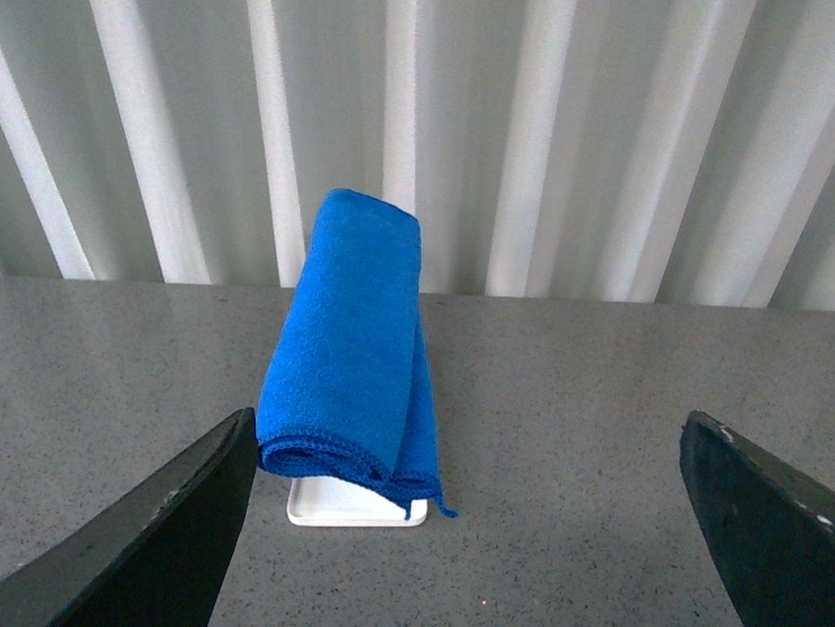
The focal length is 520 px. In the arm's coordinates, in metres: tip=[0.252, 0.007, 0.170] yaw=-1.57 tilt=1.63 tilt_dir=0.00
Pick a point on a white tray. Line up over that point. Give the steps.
White tray: at (342, 507)
Going straight down, the gripper lands: below the picture
Offset right in the picture ≈ -0.059 m
Offset up in the picture ≈ 0.218 m
Picture right, in the arm's axes = (cos(yaw), sin(yaw)) = (cos(-1.57), sin(-1.57)) = (0.001, -1.000)
Picture up, in the arm's axes = (-sin(yaw), cos(yaw)) = (1.000, 0.001)
Move = offset right × picture right + offset up × picture up = -0.059 × (0.001, -1.000) + 0.218 × (1.000, 0.001) = (0.218, 0.059) m
New position = tip + move = (0.252, 0.007) + (0.218, 0.059) = (0.470, 0.066) m
Length of the move = √(0.218² + 0.059²) = 0.226 m
Lined up before the move (within 0.02 m)? 0.226 ≥ 0.02, so no
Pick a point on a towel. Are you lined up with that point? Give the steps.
Towel: at (346, 340)
Going straight down, the gripper lands: below the picture
Offset right in the picture ≈ -0.051 m
Offset up in the picture ≈ 0.224 m
Picture right, in the arm's axes = (cos(yaw), sin(yaw)) = (cos(-1.57), sin(-1.57)) = (0.001, -1.000)
Picture up, in the arm's axes = (-sin(yaw), cos(yaw)) = (1.000, 0.001)
Move = offset right × picture right + offset up × picture up = -0.051 × (0.001, -1.000) + 0.224 × (1.000, 0.001) = (0.224, 0.051) m
New position = tip + move = (0.252, 0.007) + (0.224, 0.051) = (0.476, 0.058) m
Length of the move = √(0.224² + 0.051²) = 0.230 m
Lined up (within 0.02 m)? 0.230 ≥ 0.02, so no
